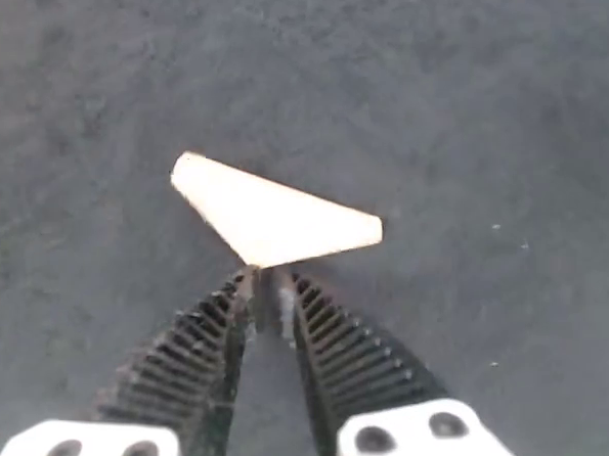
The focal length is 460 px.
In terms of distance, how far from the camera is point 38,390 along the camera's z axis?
0.468 ft

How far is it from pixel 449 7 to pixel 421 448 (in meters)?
0.091

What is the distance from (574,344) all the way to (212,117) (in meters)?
0.140

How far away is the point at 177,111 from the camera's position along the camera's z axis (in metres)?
0.109

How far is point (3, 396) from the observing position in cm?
14.2

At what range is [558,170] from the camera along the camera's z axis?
128 millimetres

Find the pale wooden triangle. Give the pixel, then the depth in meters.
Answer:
(273, 222), 0.119 meters

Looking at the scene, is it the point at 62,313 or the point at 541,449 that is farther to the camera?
the point at 541,449

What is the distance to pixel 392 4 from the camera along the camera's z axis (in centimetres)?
10.4

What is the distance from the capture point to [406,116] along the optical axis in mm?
116

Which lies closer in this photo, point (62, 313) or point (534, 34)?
point (534, 34)

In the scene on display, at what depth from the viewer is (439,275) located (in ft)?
0.459

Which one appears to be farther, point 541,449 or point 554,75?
point 541,449

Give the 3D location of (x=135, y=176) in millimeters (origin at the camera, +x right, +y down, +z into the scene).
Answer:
(-42, -13, 115)

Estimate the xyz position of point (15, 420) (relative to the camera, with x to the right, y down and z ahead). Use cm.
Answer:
(-9.1, 6.1, 14.7)

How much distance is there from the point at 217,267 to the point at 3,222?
0.055m

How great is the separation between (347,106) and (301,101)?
11mm

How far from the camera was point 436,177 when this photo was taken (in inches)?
4.91
